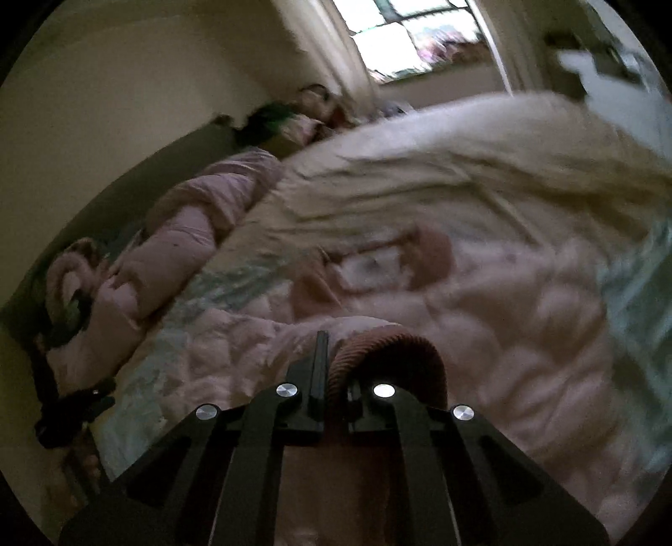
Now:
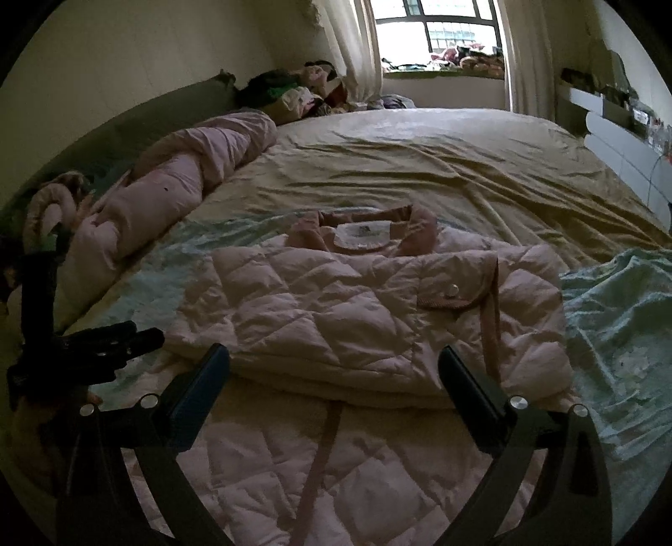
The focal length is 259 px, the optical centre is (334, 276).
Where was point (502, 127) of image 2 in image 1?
[503, 112]
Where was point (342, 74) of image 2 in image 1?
[336, 93]
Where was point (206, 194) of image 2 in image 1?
[220, 242]
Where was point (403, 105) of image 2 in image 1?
[402, 111]
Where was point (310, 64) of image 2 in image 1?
[303, 90]
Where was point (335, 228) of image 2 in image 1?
[340, 266]
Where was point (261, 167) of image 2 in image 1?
[270, 205]
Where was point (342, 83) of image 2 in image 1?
[338, 103]
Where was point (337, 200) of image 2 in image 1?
[344, 231]
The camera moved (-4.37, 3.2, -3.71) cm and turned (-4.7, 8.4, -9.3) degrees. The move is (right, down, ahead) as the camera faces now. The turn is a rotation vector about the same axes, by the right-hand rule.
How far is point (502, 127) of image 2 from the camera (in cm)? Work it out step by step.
In image 1: (503, 112)
Lens distortion: too large to triangulate
Estimated depth ≈ 76.6 cm
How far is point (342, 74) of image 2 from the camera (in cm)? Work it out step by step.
In image 1: (336, 93)
Lens distortion: too large to triangulate
Estimated depth ≈ 184.8 cm
